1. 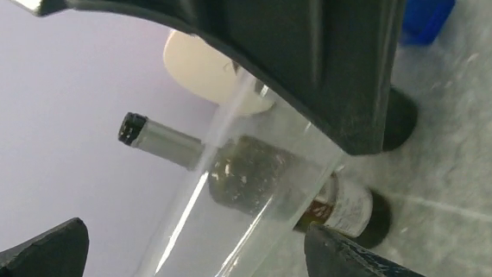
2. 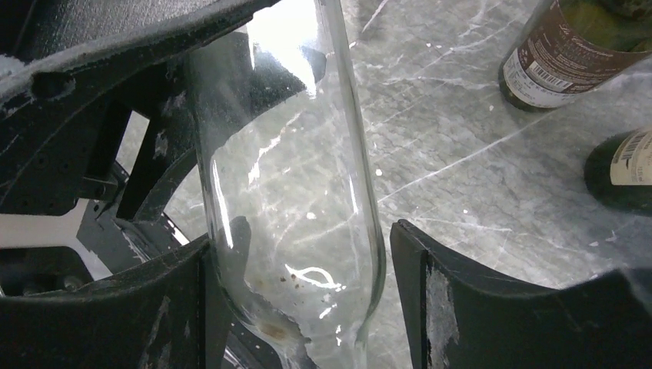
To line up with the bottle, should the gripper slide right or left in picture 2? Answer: right
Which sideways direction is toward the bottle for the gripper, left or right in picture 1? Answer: right
